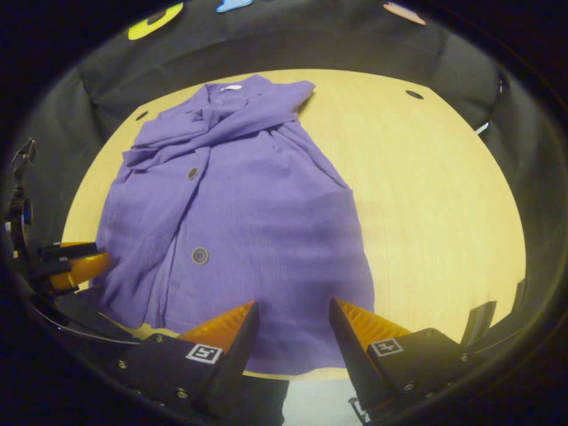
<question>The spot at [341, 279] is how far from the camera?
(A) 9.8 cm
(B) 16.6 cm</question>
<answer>B</answer>
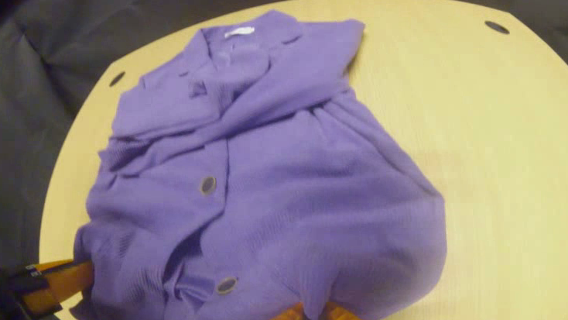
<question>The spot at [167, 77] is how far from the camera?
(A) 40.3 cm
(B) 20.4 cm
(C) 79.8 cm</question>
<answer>A</answer>
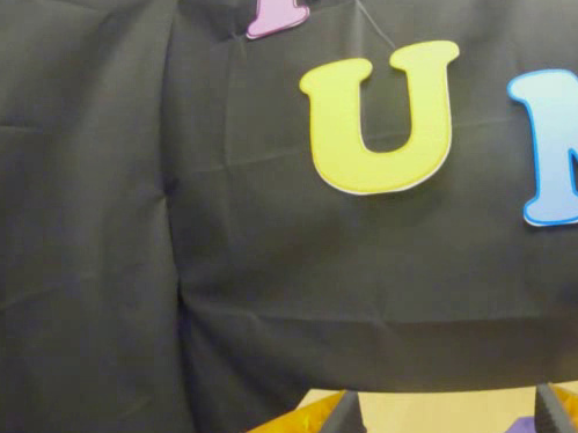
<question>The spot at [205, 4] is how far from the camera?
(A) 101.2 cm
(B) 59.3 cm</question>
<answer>A</answer>
